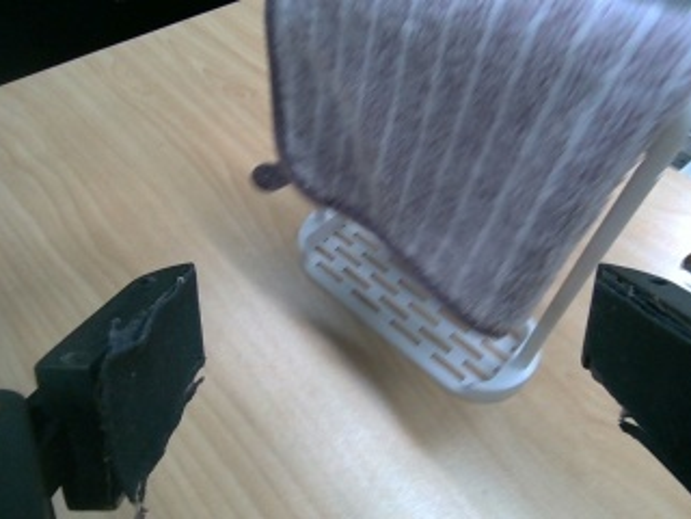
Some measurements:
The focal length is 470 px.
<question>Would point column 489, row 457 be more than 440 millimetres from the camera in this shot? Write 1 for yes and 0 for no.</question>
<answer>0</answer>
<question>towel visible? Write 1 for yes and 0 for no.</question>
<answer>1</answer>
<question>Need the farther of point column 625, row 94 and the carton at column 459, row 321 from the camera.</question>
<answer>not in the image</answer>
